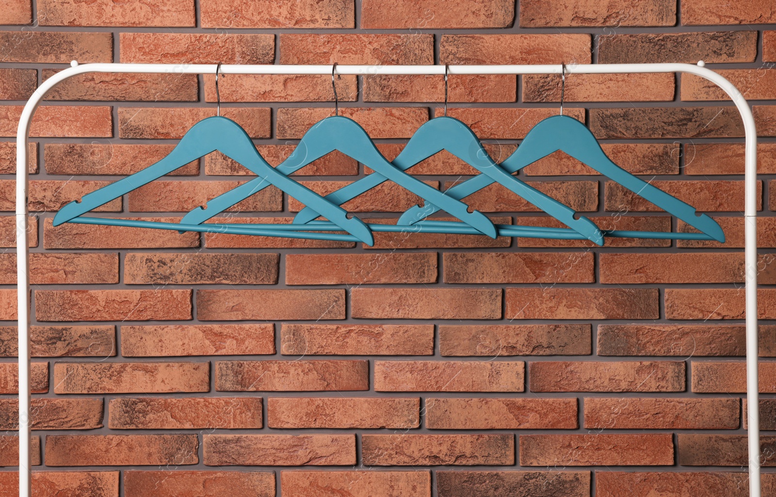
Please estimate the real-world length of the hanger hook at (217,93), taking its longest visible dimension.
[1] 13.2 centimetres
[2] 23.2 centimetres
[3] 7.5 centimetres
3
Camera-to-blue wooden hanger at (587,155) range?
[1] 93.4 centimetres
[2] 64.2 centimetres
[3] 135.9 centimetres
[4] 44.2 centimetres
1
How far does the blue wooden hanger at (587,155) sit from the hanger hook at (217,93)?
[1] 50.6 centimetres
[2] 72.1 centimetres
1
